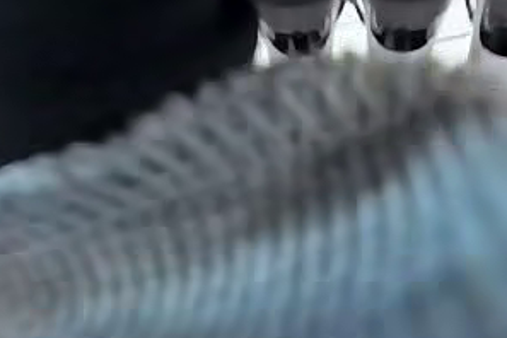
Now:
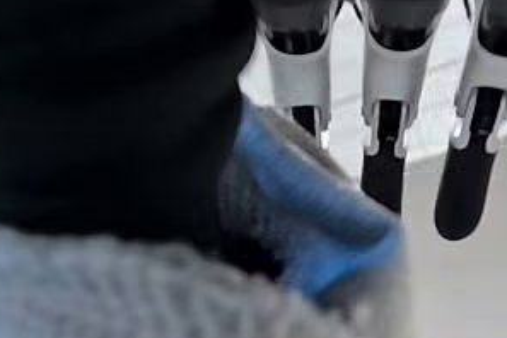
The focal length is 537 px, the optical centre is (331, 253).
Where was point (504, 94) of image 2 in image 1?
on the gripper
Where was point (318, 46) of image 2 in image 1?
on the gripper
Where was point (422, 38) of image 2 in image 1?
on the gripper
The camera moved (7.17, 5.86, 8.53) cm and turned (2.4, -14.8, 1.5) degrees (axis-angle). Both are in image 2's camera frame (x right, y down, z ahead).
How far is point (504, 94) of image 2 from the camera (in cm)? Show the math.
Match in image 1: it moves with the camera, so can't triangulate
Estimated depth: about 14.3 cm
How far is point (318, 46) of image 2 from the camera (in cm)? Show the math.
Match in image 1: it moves with the camera, so can't triangulate
Estimated depth: about 14.0 cm
